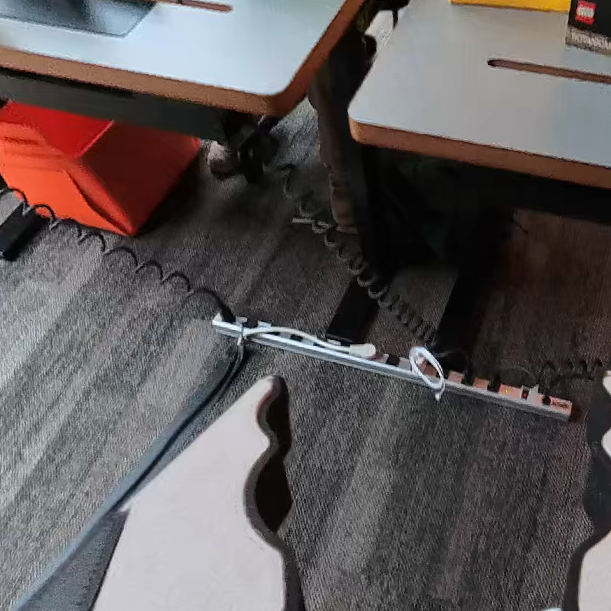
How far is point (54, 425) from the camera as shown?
148.7cm

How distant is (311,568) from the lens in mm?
1117

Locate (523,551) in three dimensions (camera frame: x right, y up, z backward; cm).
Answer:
(44.5, -50.5, -102.9)

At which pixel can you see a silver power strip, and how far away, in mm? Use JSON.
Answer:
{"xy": [396, 366], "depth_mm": 1348}

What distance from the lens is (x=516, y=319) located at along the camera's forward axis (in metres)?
1.392

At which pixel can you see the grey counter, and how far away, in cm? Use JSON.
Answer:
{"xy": [536, 102], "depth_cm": 76.4}

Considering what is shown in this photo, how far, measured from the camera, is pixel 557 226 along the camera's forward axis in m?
1.556

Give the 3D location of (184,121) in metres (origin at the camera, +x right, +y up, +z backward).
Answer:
(-0.163, 0.265, -1.013)

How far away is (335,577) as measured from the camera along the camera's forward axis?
3.592ft

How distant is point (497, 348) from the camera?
1351 millimetres

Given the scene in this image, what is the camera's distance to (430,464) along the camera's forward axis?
1.200m

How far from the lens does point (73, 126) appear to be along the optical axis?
1788 mm
